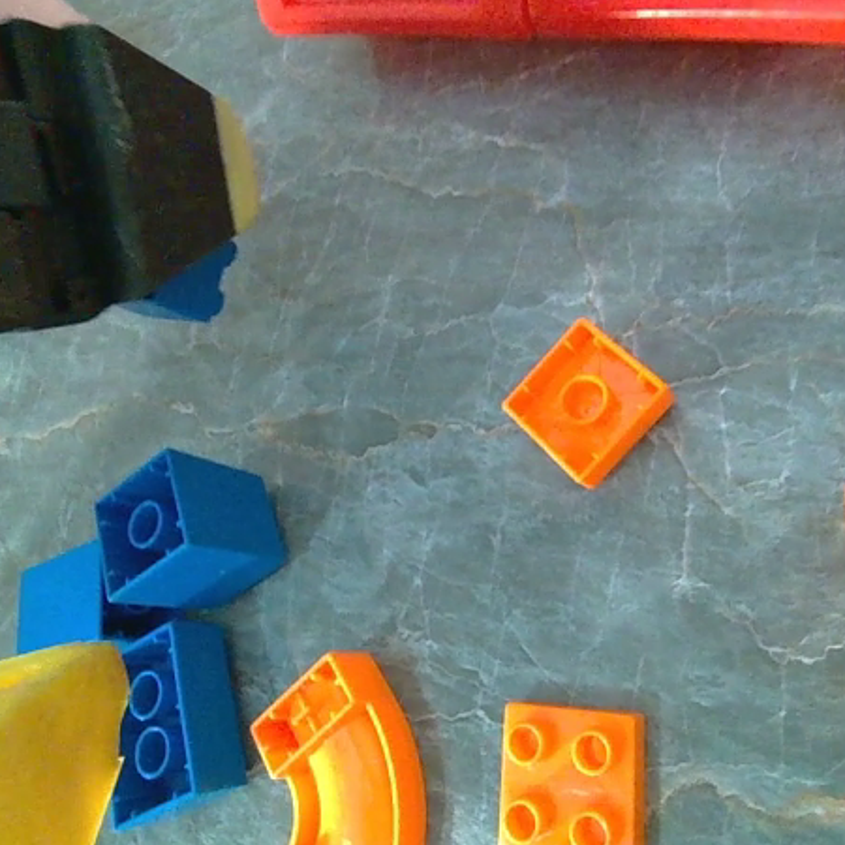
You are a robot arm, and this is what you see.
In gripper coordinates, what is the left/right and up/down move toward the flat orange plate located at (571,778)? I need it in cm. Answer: right: 1.7, down: 7.3
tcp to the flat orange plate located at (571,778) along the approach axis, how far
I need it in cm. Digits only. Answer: 4.1
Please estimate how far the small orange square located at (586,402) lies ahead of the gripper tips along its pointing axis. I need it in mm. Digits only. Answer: 101
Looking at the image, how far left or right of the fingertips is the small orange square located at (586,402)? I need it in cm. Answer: right: 2.3
